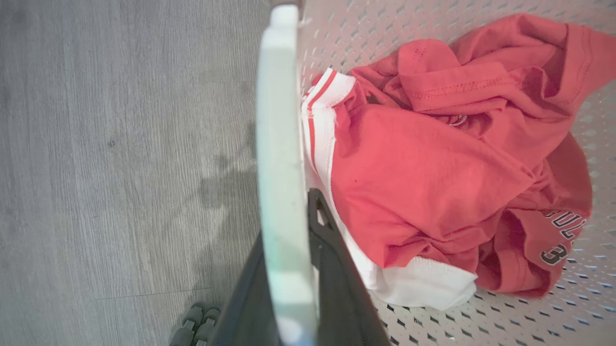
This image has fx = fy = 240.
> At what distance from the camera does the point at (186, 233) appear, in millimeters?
352 millimeters
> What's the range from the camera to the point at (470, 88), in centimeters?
14.8 centimeters
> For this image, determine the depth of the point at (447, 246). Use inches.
6.6 inches
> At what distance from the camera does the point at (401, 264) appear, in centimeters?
16.6 centimeters
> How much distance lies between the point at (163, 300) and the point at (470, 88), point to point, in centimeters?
46.2 centimeters
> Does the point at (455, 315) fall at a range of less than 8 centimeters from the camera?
no
